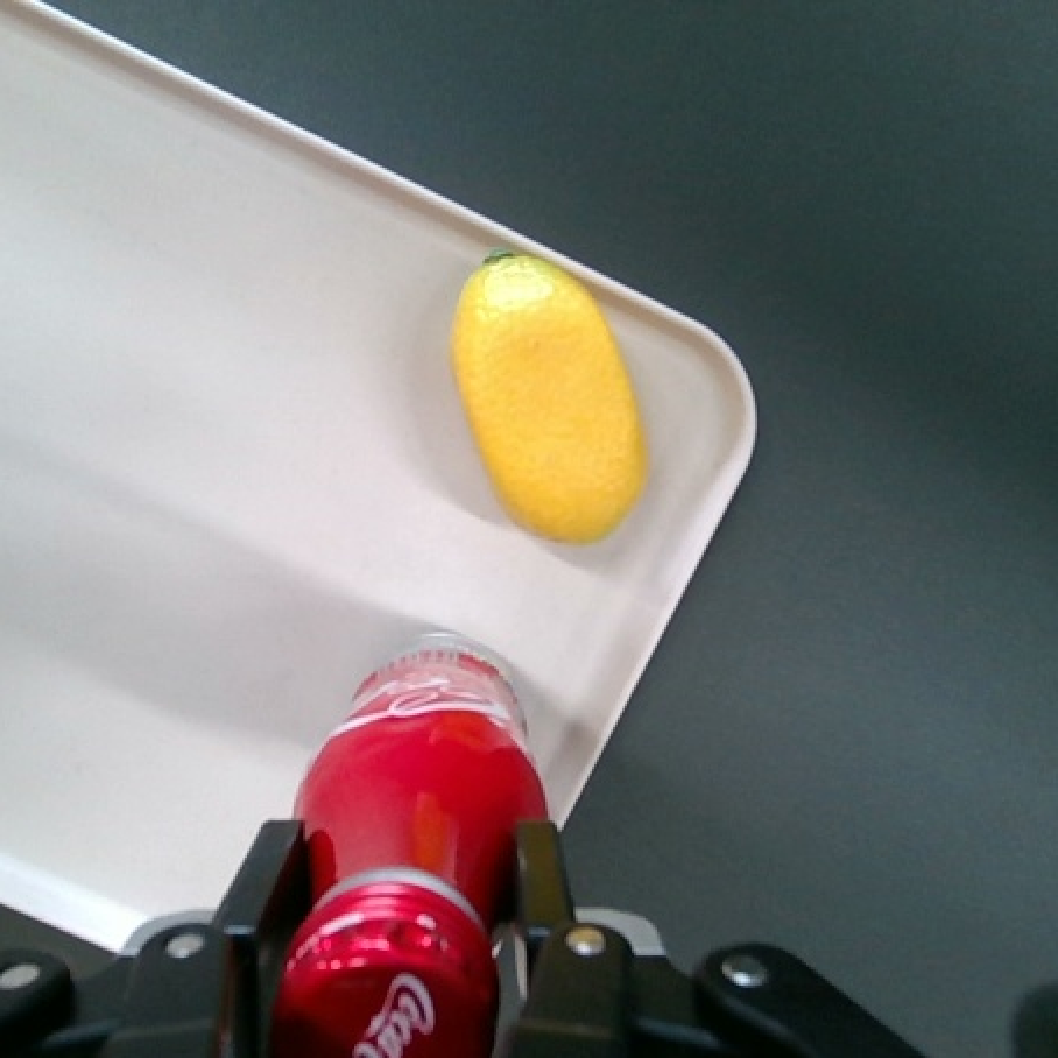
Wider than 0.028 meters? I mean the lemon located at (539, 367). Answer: yes
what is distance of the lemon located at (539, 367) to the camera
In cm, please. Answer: 24.0
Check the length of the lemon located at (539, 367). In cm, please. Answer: 8.6
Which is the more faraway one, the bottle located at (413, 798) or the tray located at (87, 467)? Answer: tray
